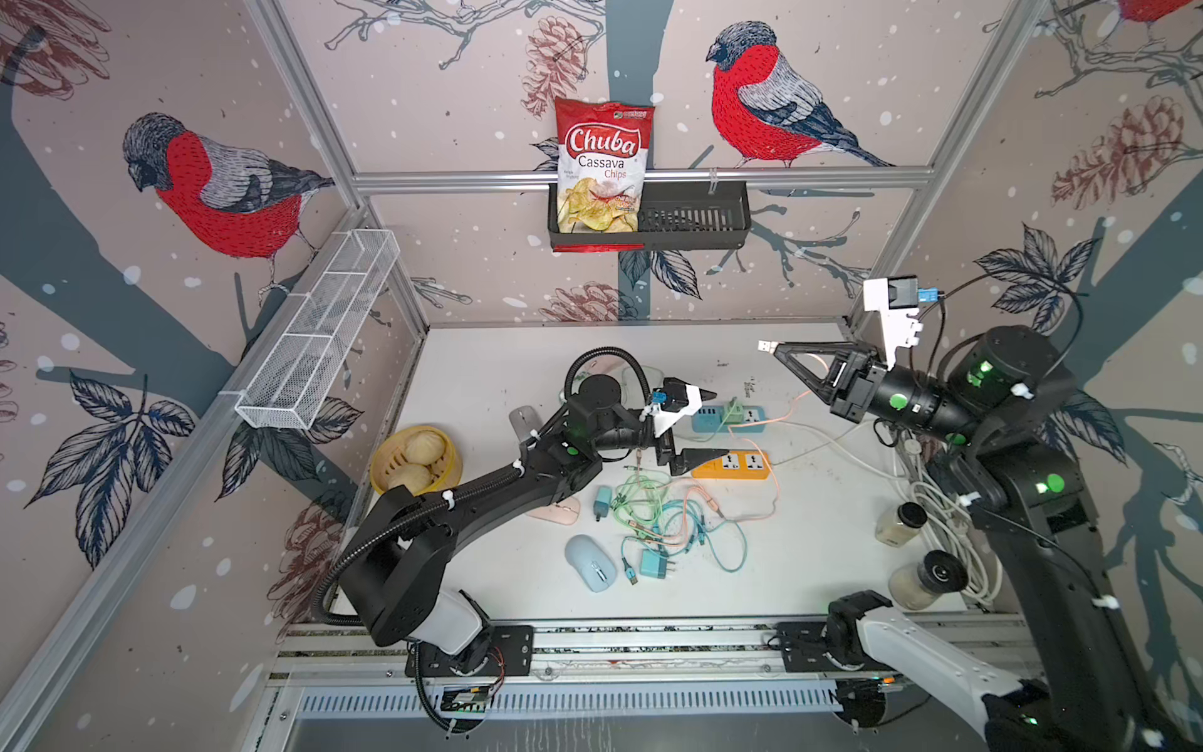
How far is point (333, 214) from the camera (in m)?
0.937
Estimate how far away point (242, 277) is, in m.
0.700
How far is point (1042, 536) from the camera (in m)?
0.367
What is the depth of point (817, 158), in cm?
94.6
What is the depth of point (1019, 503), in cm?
37.5
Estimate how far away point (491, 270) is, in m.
1.155
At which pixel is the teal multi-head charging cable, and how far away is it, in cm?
(660, 537), 85.4 cm
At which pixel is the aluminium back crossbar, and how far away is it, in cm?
(646, 175), 89.1 cm
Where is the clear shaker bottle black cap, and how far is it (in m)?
(898, 527), 0.812 m
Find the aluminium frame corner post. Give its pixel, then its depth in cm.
(285, 52), 75.6 cm
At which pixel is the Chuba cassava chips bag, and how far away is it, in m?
(603, 148), 0.844 m
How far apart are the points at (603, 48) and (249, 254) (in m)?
0.680
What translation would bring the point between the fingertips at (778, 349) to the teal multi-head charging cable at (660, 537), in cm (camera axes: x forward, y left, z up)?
34.2, 9.8, -34.3
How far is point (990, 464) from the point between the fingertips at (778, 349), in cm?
21.1
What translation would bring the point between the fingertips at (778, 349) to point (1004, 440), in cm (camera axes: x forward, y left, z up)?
-10.3, -16.6, -8.4
